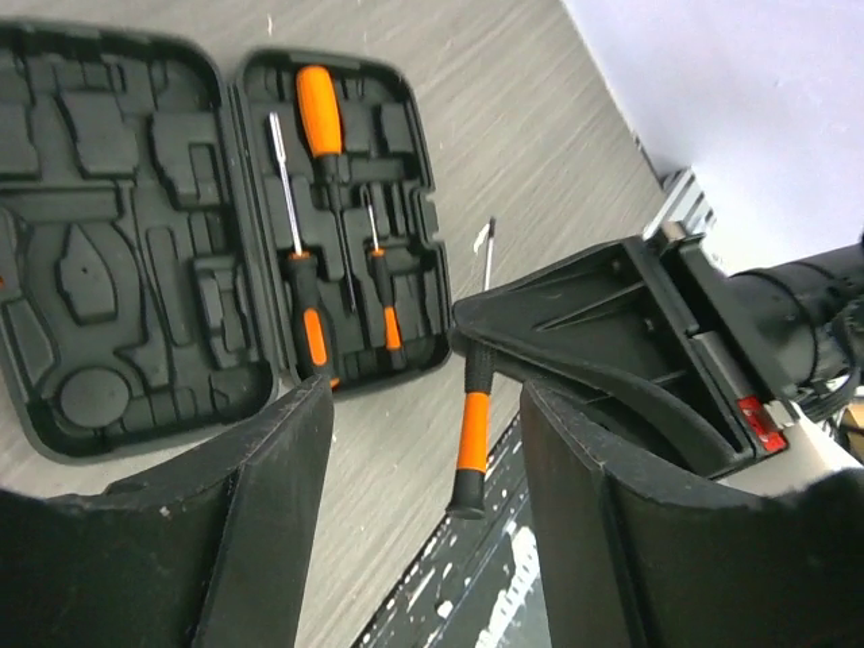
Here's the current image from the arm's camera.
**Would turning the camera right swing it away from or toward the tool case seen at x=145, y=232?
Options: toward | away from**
away from

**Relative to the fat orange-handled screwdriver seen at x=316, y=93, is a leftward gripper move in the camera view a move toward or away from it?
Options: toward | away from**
toward

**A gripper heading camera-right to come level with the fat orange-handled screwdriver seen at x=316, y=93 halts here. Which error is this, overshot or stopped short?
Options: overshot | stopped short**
overshot

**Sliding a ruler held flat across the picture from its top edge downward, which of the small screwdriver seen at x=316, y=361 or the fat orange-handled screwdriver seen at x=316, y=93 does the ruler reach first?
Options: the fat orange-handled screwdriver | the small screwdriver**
the fat orange-handled screwdriver

